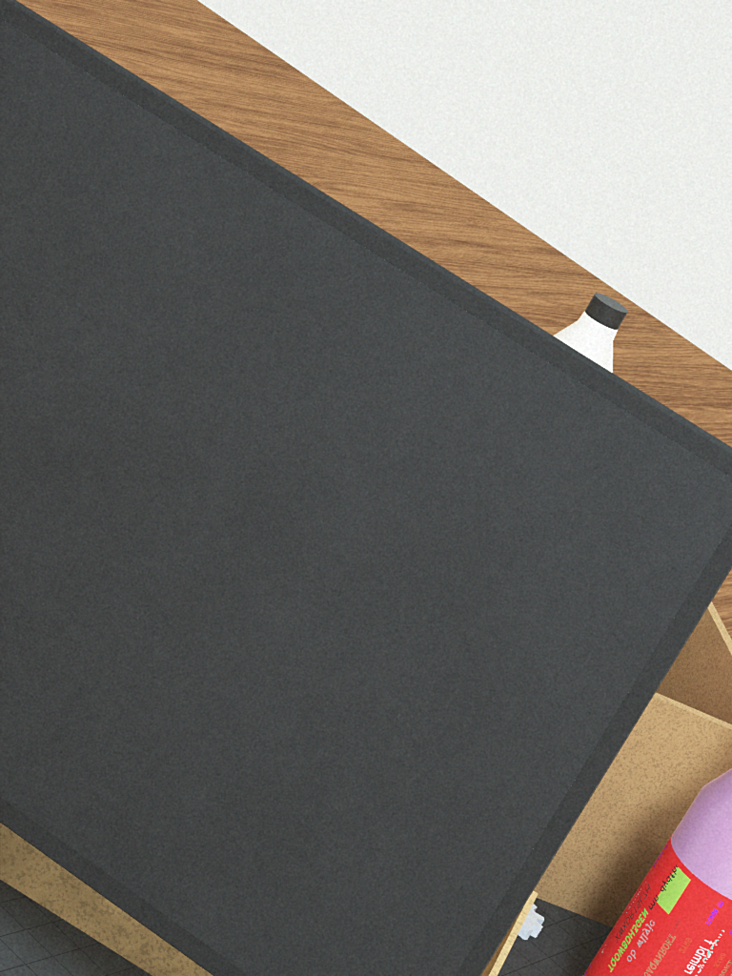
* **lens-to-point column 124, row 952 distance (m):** 1.38
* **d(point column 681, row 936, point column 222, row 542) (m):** 0.51
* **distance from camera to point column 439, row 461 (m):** 1.06
